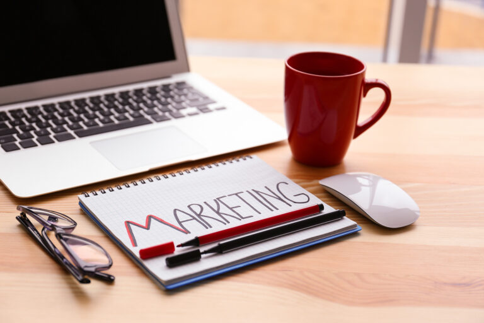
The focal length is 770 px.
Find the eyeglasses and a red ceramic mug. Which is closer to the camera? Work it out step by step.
Eyeglasses: at (69, 244), depth ≈ 51.6 cm
Red ceramic mug: at (326, 105), depth ≈ 62.6 cm
Depths: 51.6 < 62.6
Closer: eyeglasses
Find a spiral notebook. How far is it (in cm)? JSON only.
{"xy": [205, 214], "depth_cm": 56.7}
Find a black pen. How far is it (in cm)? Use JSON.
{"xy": [256, 237], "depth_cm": 53.6}
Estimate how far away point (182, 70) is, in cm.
83.1
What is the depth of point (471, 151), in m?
0.70
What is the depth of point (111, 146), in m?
0.67
